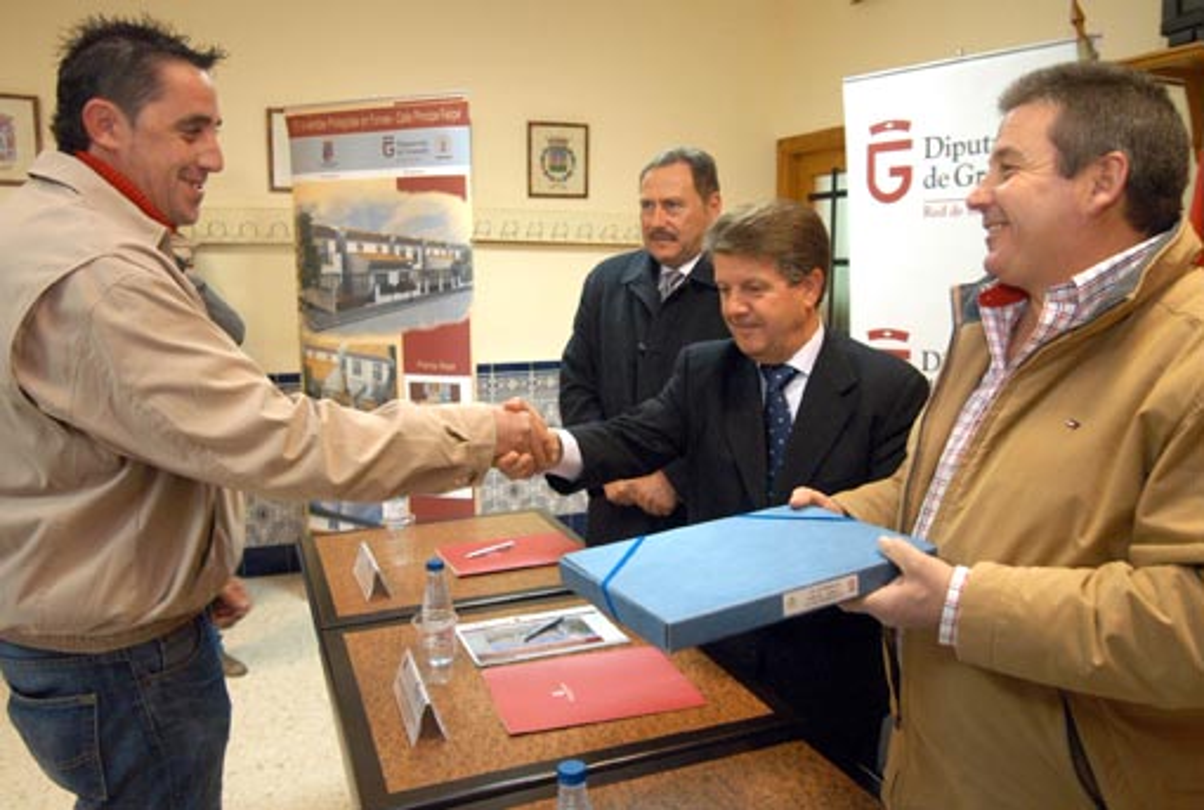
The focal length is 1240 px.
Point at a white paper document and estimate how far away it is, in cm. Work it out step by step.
Location: (539, 636)
Edge pixels: (461, 643), (622, 631)
Span in pixels = √((622 − 461)² + (643 − 631)²) = 161 px
Actual span ≈ 24.9 cm
Distance from the camera = focal length × actual span / span in pixels = 1240 × 24.9 / 161 = 191.8 cm
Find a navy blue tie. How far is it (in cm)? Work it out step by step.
Location: (775, 419)
Edge pixels: (773, 497), (782, 364)
Span in pixels = √((782 − 773)² + (497 − 364)²) = 133 px
Actual span ≈ 21.0 cm
Distance from the camera = focal length × actual span / span in pixels = 1240 × 21.0 / 133 = 195.8 cm
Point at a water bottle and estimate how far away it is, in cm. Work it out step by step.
Location: (437, 622)
Edge pixels: (435, 558), (440, 681)
Span in pixels = √((440 − 435)² + (681 − 558)²) = 123 px
Actual span ≈ 18.6 cm
Distance from the camera = focal length × actual span / span in pixels = 1240 × 18.6 / 123 = 187.5 cm
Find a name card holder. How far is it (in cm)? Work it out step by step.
Location: (416, 702)
Edge pixels: (402, 657), (428, 737)
Span in pixels = √((428 − 402)² + (737 − 657)²) = 84 px
Actual span ≈ 11.1 cm
Distance from the camera = focal length × actual span / span in pixels = 1240 × 11.1 / 84 = 163.9 cm
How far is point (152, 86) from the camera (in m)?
1.782
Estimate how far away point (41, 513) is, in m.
1.661
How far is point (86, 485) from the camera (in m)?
1.680
